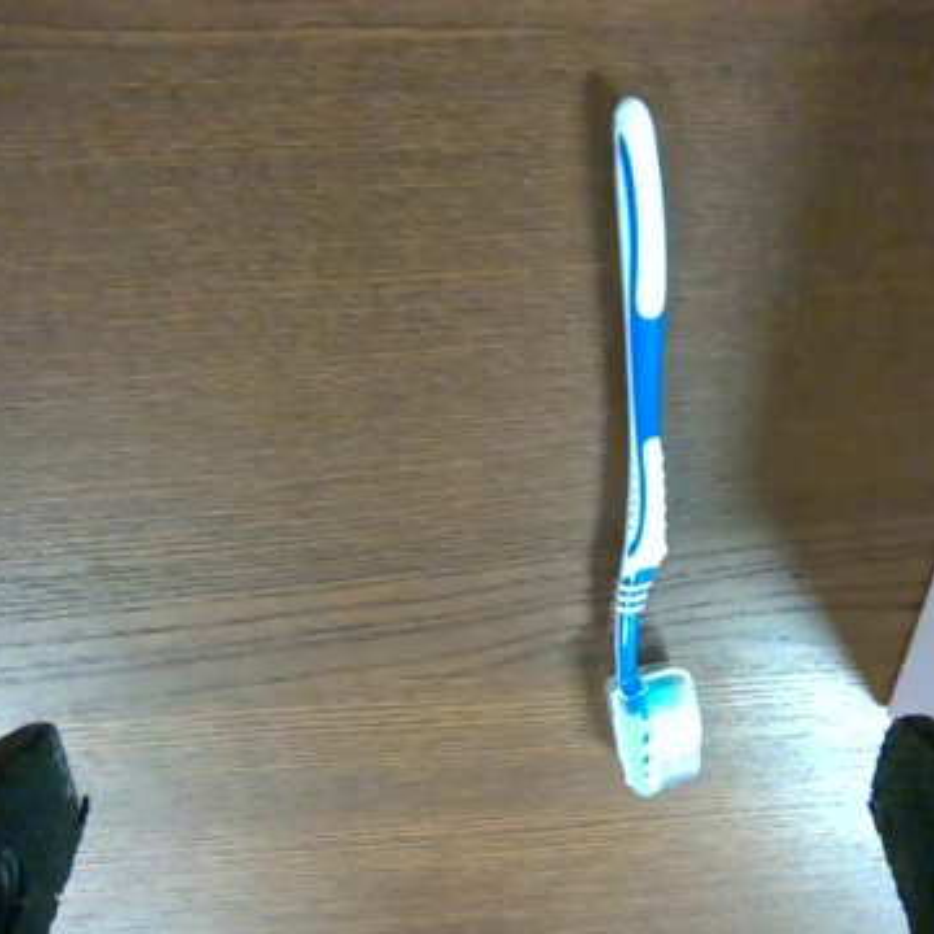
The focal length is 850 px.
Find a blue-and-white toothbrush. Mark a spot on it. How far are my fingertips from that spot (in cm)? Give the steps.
Where the fingertips would meet: at (477, 766), depth ≈ 9.5 cm
Blue-and-white toothbrush: at (652, 709), depth ≈ 23.9 cm
Forward = object depth - fingertip depth = 23.9 - 9.5 = 14.4 cm
Right of the fingertips ≈ 4.8 cm
Down from the fingertips ≈ 3.5 cm
Distance = √(forward² + right² + down²) = √(14.4² + 4.8² + 3.5²) = 15.6 cm
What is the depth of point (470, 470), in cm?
22.6
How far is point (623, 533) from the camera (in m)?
0.235
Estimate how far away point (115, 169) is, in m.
0.193
